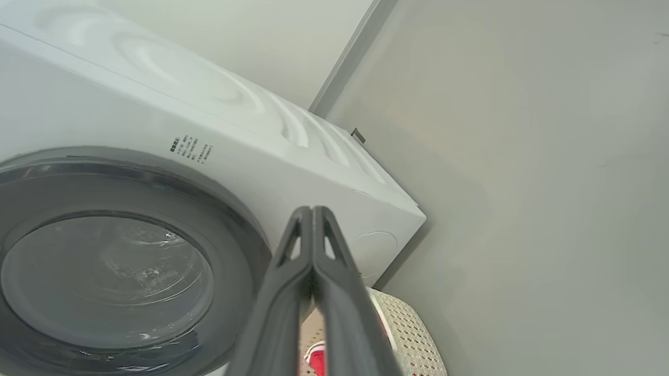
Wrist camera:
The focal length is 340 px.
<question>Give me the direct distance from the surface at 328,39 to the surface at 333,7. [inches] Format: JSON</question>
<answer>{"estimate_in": 3.2}</answer>
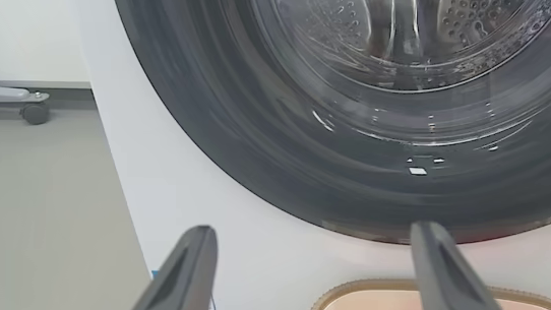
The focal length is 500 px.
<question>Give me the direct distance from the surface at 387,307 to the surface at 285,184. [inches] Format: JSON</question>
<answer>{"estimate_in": 7.5}</answer>
